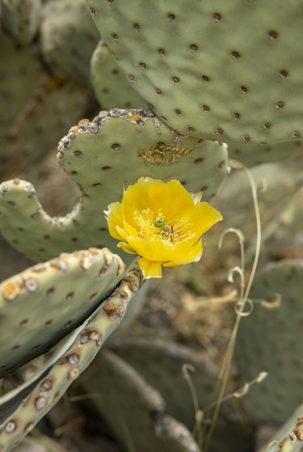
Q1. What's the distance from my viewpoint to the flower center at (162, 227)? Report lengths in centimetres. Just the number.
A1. 42.6

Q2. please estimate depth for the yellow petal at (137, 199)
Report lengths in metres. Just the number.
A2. 0.426

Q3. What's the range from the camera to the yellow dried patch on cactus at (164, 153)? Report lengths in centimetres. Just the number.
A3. 45.2

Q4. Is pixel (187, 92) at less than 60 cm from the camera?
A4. yes

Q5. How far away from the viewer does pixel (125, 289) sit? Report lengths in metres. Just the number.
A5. 0.401

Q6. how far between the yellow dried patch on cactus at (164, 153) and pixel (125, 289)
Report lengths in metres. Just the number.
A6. 0.109

